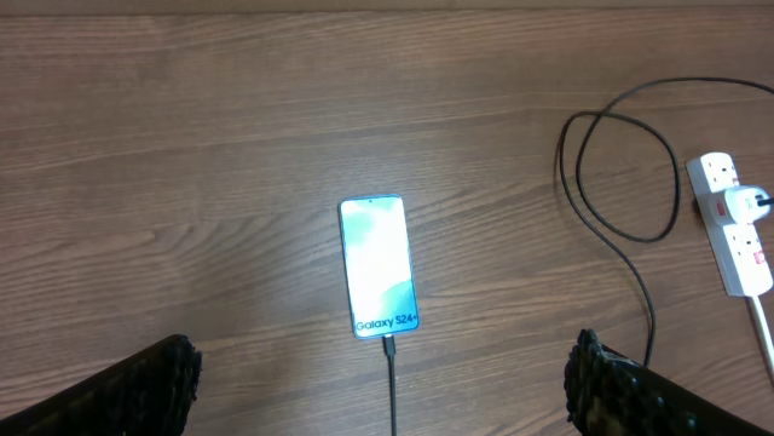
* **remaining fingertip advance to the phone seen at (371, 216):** 0.345 m.
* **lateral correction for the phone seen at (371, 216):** Left.
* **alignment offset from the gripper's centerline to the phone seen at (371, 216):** 0.019 m to the left, 0.128 m down.
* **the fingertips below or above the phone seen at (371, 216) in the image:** Below.
